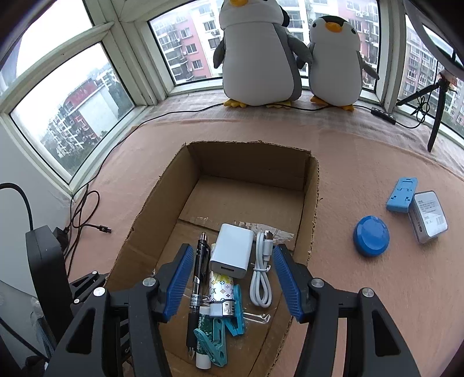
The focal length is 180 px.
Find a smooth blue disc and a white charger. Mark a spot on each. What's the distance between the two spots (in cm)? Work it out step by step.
Smooth blue disc: pixel (371, 236), depth ≈ 15.7 cm
White charger: pixel (229, 259), depth ≈ 15.6 cm
Gap across the image ≈ 16.2 cm
Depth gap = 15.7 - 15.6 = 0.1 cm
Straight-line distance = √(gap across the image² + depth gap²) = √(16.2² + 0.1²) = 16.2 cm
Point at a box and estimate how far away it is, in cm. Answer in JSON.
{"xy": [215, 184], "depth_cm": 25.4}
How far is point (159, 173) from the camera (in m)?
0.305
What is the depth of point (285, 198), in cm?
21.7
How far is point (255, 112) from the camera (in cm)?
35.0
